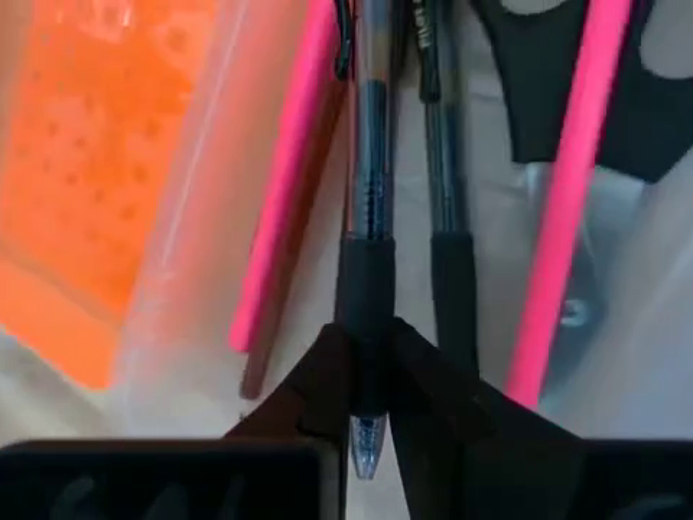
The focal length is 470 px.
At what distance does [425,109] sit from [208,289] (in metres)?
0.10

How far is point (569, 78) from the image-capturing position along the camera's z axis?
100 millimetres

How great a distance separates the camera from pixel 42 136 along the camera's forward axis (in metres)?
0.21

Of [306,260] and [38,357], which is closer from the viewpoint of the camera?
[306,260]

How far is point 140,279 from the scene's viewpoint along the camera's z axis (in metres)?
0.19

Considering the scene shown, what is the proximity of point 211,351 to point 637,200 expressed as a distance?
0.14 metres

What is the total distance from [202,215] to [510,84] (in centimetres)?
11.0

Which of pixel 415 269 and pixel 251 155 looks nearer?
pixel 415 269

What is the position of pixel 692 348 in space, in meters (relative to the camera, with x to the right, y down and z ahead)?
(0.076, 0.020, 0.107)

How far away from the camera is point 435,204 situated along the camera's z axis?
114 millimetres

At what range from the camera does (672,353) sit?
0.357ft

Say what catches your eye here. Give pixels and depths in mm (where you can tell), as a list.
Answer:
- black pen [441,188]: 113 mm
- clear-and-black pen [363,174]

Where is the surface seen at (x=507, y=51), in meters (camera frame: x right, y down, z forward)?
(0.035, -0.045, 0.104)

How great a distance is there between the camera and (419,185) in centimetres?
12.4

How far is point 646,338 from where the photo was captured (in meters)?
0.11

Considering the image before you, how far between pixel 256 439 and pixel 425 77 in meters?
0.10

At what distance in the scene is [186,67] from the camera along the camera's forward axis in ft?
0.54
